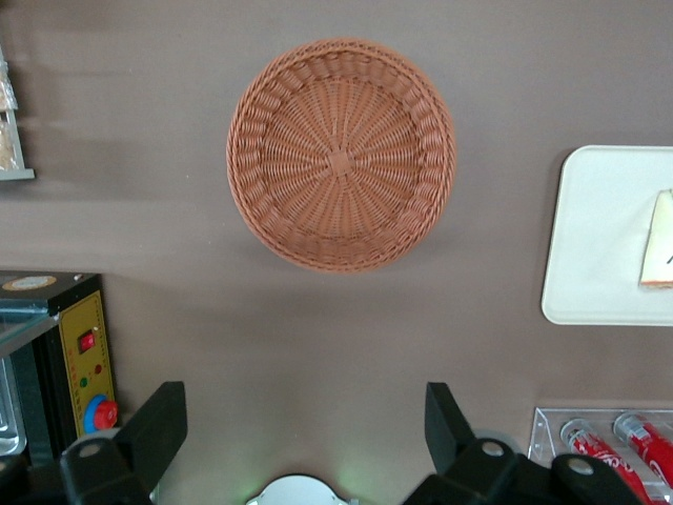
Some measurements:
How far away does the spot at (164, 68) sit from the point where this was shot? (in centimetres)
Around 54.7 centimetres.

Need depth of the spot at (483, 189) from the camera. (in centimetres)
Around 58.5 centimetres.

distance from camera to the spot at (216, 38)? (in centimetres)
Around 53.7 centimetres.

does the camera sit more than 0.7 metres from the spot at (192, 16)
No.

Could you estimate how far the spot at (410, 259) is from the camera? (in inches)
Around 24.1 inches.

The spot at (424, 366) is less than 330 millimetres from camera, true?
No.

